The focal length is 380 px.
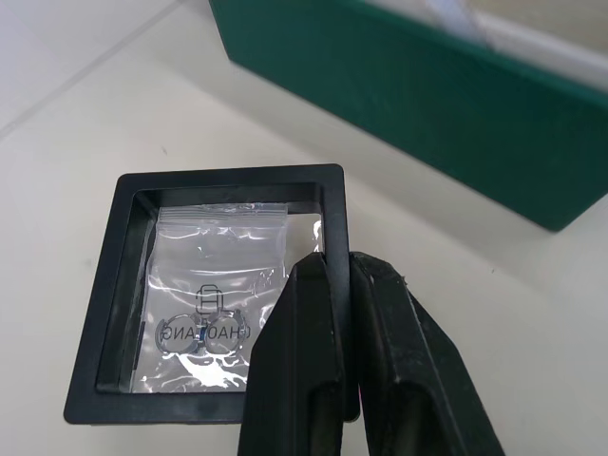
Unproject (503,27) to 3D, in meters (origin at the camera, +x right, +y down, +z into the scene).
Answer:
(0.056, -0.057, 0.105)

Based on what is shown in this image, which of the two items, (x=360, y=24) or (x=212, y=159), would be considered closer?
(x=360, y=24)

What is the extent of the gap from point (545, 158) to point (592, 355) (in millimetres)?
65

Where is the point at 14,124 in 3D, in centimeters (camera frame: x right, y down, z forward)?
(-15.3, -5.4, 19.6)

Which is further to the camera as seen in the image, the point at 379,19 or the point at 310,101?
the point at 310,101

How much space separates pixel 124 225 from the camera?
0.106m

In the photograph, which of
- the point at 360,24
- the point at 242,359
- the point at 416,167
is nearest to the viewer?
the point at 242,359

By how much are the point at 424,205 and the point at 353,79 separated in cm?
5.7

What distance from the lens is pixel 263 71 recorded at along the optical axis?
0.609 ft

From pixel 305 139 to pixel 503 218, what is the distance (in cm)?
9.0

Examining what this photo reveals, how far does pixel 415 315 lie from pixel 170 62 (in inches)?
7.75

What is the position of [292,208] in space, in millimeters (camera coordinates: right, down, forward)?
(-4, -6, 113)

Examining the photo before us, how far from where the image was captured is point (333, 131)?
0.173 meters

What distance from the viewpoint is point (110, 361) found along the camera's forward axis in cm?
9.0

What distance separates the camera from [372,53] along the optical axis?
12.8 cm

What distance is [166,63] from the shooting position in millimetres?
204

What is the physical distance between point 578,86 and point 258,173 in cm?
8.7

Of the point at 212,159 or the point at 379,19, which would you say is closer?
the point at 379,19

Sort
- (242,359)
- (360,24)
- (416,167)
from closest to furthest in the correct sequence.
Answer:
(242,359) < (360,24) < (416,167)

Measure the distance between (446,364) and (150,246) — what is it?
0.087 meters

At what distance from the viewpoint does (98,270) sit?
100 mm

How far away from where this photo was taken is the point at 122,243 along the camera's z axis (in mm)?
103

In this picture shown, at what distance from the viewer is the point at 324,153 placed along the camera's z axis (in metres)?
0.168
